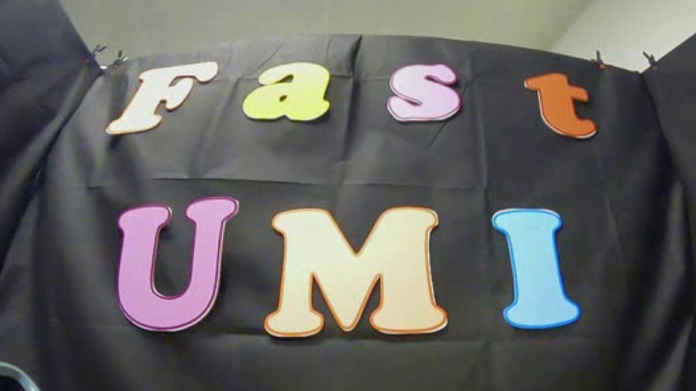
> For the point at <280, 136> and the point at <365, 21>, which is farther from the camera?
It's the point at <365, 21>.
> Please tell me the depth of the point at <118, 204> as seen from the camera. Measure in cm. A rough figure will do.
About 103 cm from the camera.
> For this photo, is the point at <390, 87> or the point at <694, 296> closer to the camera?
The point at <694, 296>, I think.
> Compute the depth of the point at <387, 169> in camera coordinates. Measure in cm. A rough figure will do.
Around 108 cm.
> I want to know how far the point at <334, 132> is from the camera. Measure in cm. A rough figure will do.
It's 116 cm away.
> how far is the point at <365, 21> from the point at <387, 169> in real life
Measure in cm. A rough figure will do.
Somewhere around 210 cm.
